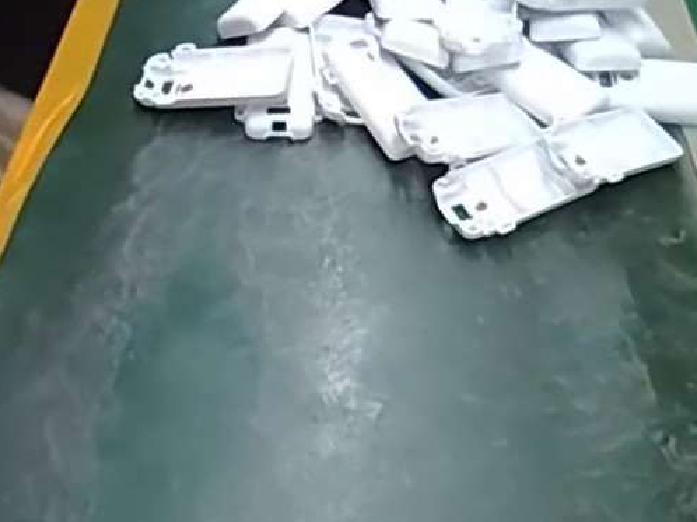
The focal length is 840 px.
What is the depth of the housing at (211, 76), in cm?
52.1
